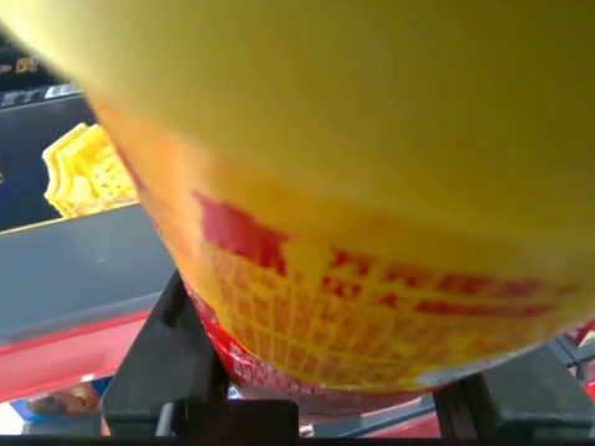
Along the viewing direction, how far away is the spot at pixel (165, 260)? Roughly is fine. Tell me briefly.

30cm or so.

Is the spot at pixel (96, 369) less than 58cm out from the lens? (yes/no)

yes

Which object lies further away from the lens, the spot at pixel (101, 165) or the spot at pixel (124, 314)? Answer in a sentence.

The spot at pixel (101, 165) is deeper.

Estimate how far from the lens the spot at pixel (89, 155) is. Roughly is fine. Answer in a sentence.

It's 31cm away.

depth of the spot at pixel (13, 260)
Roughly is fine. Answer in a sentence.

The depth is 31cm.

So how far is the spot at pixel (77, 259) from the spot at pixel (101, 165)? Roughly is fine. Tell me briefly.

Just about 8cm.

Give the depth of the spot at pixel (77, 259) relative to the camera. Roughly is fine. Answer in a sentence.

It's 31cm away.

